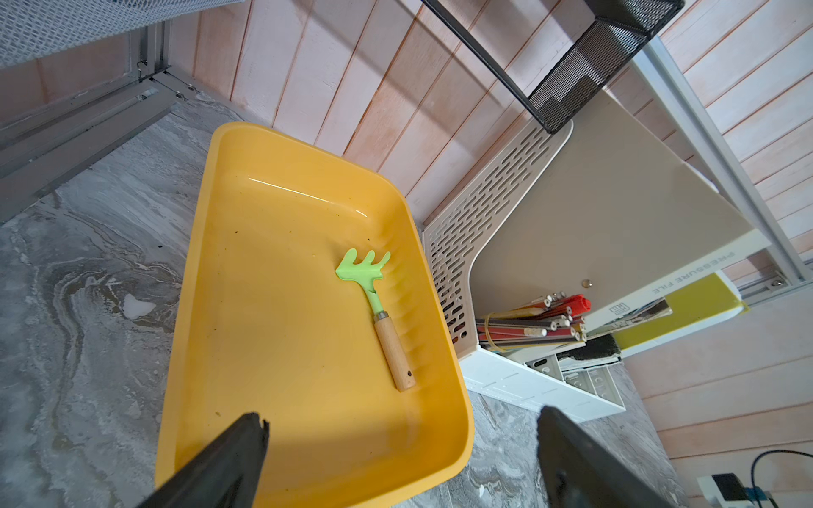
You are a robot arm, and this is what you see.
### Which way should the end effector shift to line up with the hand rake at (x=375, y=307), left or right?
left

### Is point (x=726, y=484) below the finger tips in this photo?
yes

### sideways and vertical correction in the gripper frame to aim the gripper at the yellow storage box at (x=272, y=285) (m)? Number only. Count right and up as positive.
[-0.135, -0.072]

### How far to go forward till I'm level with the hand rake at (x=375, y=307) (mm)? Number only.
230

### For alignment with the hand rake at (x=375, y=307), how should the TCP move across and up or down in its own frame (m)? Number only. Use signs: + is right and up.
[-0.030, -0.122]

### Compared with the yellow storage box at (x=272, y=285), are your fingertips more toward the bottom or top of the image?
bottom

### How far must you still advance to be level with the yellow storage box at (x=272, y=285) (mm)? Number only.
198

